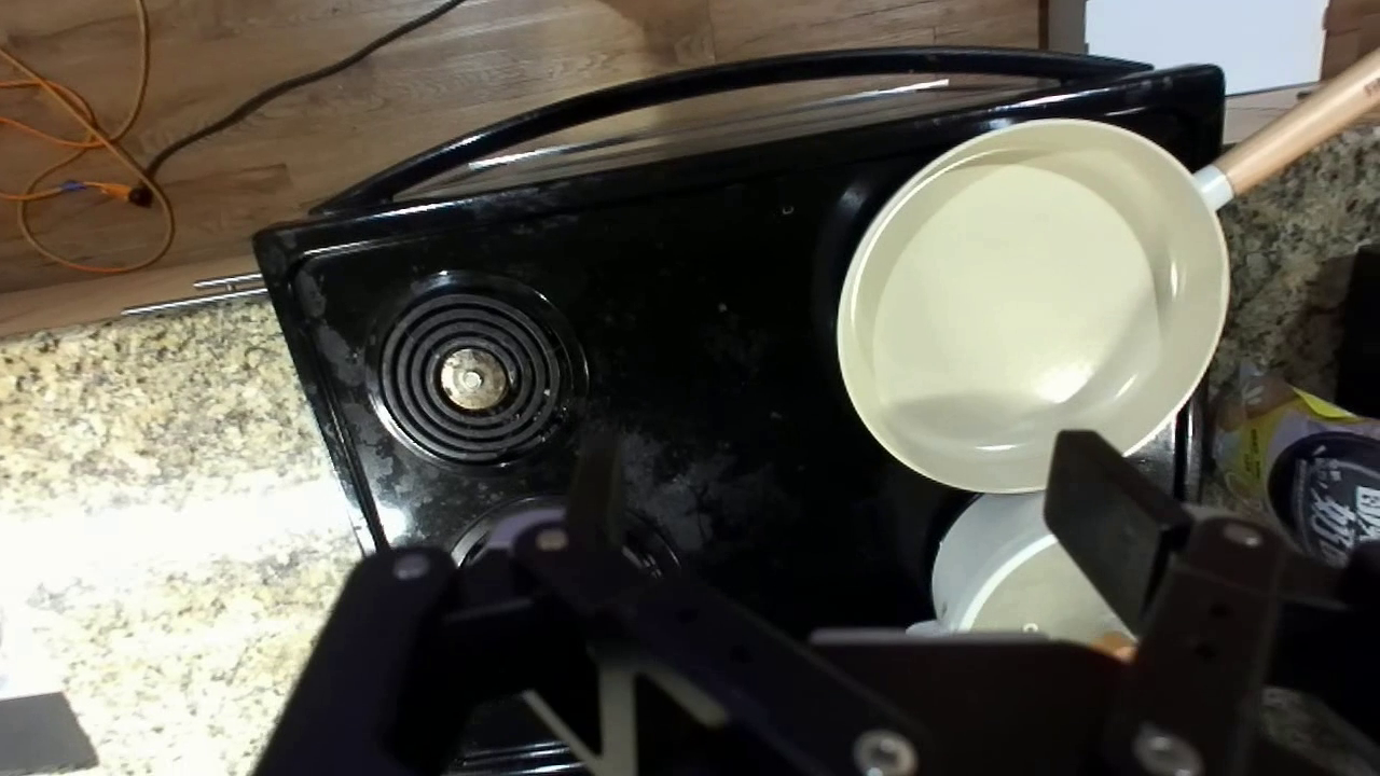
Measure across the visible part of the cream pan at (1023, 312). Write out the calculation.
Physical size ≈ 25.7 cm
Edge pixels: (1092, 121), (1154, 433)
Apparent size = √((1154 - 1092)² + (433 - 121)²) = 318 px
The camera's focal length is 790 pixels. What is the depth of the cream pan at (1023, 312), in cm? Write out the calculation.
Depth = focal length × physical size / apparent size = 790 × 25.7 / 318 = 63.8 cm
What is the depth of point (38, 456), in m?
0.748
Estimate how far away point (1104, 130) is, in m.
0.567
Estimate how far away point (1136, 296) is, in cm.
65.8
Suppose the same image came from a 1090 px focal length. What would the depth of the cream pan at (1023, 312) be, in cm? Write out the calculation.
Depth = focal length × physical size / apparent size = 1090 × 25.7 / 318 = 88.1 cm
